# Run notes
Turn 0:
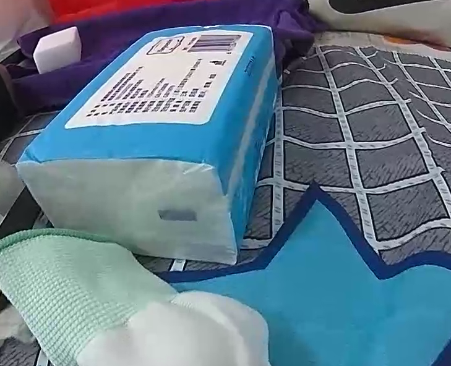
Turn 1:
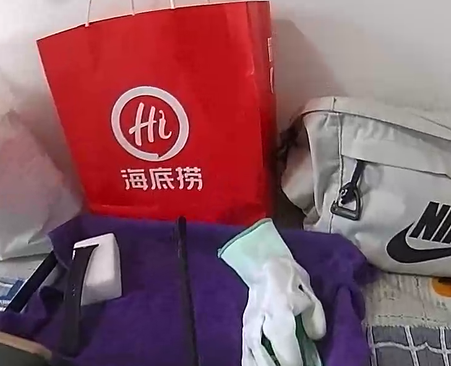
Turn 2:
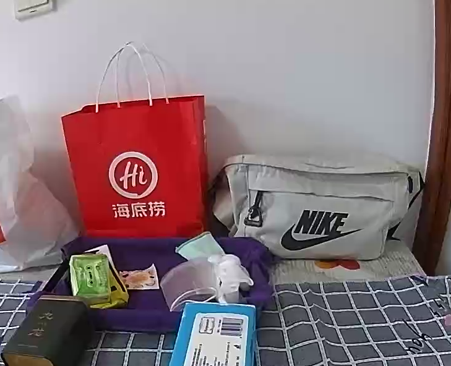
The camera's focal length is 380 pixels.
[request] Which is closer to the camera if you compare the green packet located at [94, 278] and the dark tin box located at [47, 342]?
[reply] the dark tin box
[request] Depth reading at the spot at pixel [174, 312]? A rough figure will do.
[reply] roughly 48 centimetres
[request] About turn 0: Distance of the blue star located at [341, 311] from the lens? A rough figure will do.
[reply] roughly 13 centimetres
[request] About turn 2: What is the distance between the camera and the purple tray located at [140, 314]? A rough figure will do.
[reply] roughly 47 centimetres
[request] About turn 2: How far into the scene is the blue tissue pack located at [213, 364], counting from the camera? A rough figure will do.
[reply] roughly 36 centimetres
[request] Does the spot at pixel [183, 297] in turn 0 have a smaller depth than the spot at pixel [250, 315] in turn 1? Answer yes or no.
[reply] yes
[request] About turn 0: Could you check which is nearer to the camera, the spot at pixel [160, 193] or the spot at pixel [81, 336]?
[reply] the spot at pixel [81, 336]
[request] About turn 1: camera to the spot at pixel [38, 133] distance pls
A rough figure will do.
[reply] roughly 53 centimetres
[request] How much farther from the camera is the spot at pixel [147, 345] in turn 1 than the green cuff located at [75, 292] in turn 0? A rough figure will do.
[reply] 21 centimetres
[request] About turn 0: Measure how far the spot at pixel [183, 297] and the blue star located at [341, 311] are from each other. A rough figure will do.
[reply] roughly 6 centimetres
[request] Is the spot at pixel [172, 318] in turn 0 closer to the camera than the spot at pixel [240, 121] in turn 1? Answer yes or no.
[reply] yes
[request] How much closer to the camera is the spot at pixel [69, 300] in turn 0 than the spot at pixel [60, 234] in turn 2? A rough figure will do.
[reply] 54 centimetres
